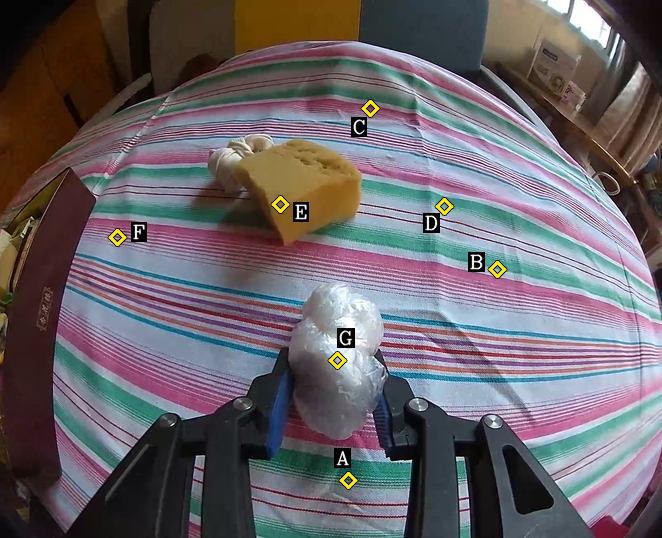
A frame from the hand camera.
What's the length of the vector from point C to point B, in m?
Roughly 0.197 m.
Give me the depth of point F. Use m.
Roughly 0.150 m.
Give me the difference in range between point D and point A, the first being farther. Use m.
Roughly 0.070 m.
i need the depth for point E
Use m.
Roughly 0.120 m.
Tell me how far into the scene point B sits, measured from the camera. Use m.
Roughly 0.149 m.
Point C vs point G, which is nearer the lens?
Point G.
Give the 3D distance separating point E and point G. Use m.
Roughly 0.079 m.
